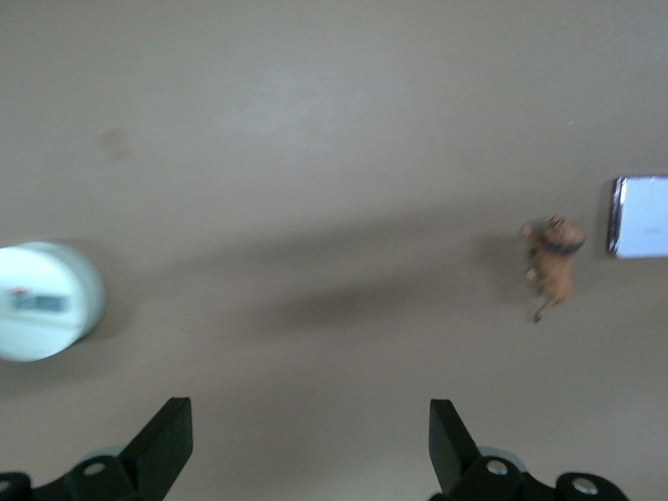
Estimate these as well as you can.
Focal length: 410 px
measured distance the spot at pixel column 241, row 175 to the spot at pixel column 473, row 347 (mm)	322
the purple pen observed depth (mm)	Not in frame
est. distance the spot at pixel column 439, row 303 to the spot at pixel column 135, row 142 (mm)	362
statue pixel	column 552, row 261
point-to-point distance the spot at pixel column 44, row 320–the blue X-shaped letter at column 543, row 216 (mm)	Can't see any blue X-shaped letter
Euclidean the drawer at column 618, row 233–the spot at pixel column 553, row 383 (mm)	Not in frame
